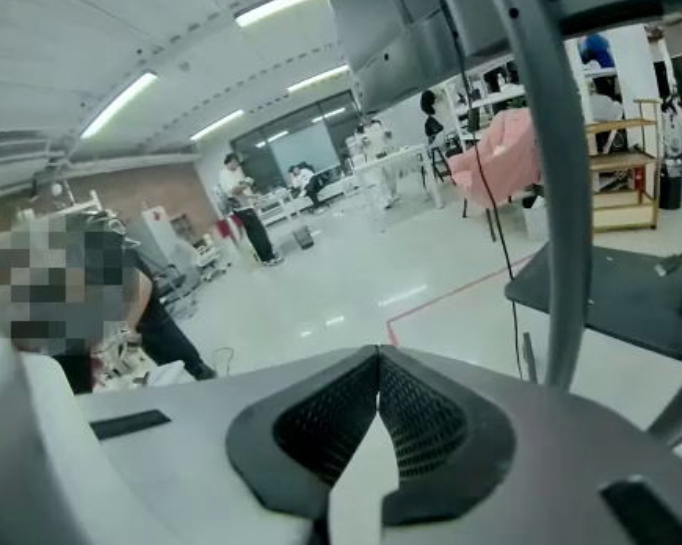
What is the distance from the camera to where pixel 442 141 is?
2.798m

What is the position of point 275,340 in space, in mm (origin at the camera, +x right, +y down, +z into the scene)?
(-478, 496, 1732)

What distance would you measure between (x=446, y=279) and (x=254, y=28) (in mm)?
3436

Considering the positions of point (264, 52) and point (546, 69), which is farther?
point (264, 52)

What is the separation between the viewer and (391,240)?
2.313 metres

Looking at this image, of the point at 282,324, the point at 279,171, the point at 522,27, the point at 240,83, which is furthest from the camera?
the point at 279,171

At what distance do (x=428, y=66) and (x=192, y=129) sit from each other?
5.196m

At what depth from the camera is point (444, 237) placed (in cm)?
188.7

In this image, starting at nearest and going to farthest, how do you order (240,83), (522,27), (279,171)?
(522,27)
(240,83)
(279,171)

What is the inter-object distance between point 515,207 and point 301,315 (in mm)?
2084

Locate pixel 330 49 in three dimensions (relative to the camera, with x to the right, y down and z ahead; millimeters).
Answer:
(-354, -3841, 3049)

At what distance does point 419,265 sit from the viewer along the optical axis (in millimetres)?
1725

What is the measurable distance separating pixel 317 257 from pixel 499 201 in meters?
1.978

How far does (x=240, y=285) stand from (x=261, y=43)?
326.2 centimetres

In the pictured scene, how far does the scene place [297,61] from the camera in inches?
125.31

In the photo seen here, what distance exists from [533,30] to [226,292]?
3.467 metres

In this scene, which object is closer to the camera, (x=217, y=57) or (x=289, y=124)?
(x=217, y=57)

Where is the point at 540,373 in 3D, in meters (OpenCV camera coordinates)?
(0.731, 0.426, 0.702)

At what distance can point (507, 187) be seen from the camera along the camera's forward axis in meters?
1.345

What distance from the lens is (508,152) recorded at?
1195mm

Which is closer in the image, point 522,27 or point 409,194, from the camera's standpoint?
point 522,27

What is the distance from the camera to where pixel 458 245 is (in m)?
1.691

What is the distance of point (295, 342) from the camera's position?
5.301 feet
